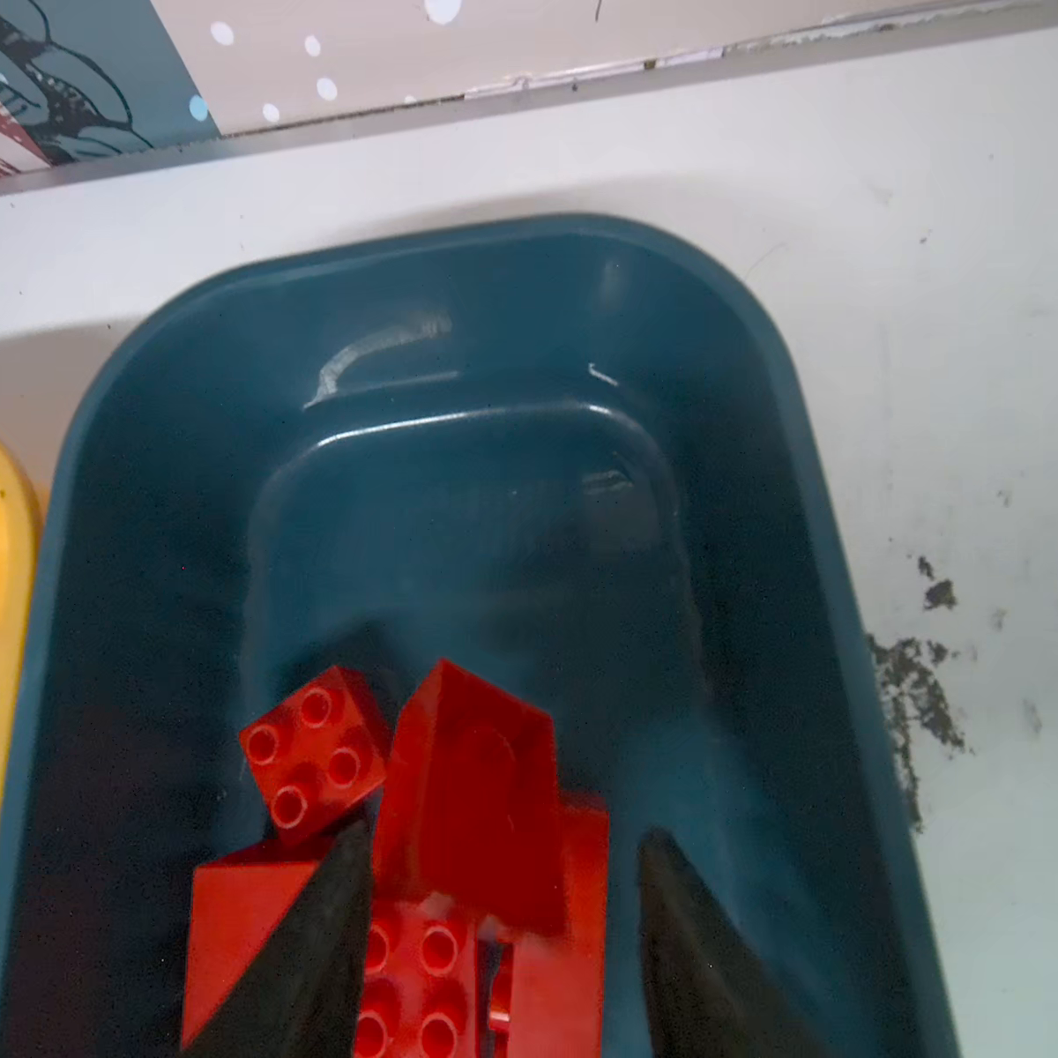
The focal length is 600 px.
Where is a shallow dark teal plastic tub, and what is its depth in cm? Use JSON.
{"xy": [468, 446], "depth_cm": 19.0}
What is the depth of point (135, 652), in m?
0.144
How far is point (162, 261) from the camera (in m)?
0.235
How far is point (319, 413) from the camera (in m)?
0.184
